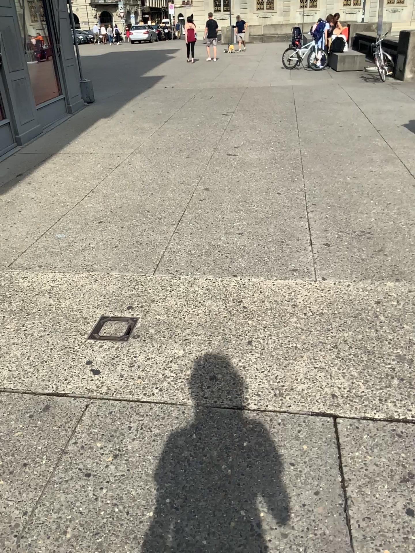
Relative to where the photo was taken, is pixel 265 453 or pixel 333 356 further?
pixel 333 356

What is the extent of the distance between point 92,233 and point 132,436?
234 centimetres

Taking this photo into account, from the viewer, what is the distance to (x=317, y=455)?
6.00 feet

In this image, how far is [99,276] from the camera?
3.30m

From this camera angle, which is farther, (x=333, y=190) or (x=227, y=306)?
(x=333, y=190)

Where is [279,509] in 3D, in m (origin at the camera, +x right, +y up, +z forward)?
(0.26, -0.85, 1.63)

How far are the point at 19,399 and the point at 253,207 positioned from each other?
2.73 metres

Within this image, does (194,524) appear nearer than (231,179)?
Yes

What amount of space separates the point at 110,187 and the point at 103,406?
10.8 feet

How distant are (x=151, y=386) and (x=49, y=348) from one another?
2.32ft

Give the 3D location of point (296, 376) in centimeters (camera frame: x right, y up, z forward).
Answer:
(44, -52, 228)

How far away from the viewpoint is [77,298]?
3.06 metres

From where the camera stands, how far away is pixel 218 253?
3.53 metres

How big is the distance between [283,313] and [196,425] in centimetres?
103

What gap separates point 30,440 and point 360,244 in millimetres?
2672

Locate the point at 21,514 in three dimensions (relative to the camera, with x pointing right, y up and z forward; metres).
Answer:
(-0.67, -0.88, 1.66)

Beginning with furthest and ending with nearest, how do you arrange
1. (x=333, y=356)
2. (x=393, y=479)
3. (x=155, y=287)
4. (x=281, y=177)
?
1. (x=281, y=177)
2. (x=155, y=287)
3. (x=333, y=356)
4. (x=393, y=479)

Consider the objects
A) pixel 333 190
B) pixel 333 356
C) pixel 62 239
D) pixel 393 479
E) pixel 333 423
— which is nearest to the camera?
pixel 393 479

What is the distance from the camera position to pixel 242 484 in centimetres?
173

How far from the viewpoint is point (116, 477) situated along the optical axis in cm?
178

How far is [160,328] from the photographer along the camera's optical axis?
8.93 feet

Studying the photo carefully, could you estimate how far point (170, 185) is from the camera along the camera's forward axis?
488cm

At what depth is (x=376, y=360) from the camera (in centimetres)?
234
